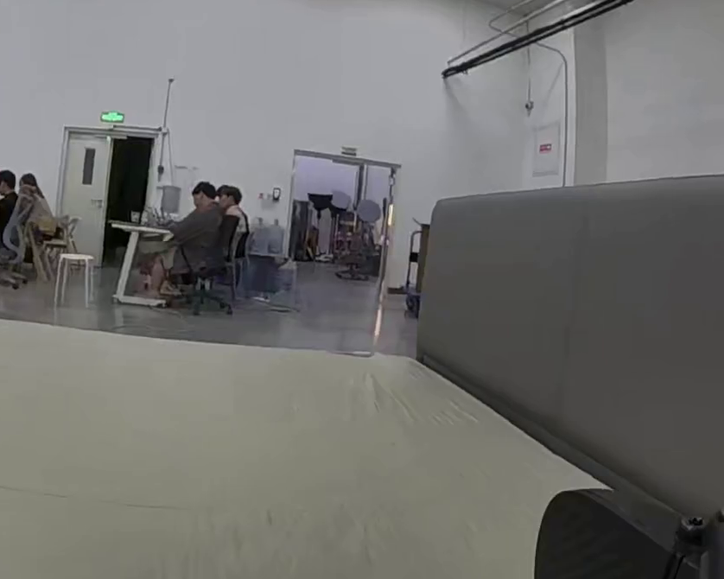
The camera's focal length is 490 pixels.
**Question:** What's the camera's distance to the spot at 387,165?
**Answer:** That's 766.3cm.

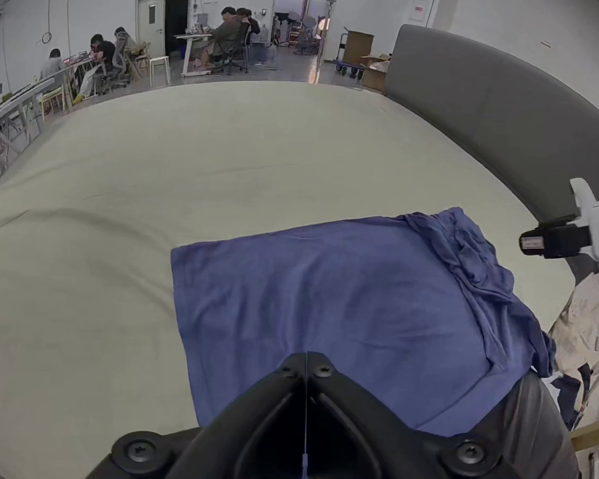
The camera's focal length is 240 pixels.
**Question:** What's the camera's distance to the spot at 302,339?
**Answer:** That's 25.2cm.

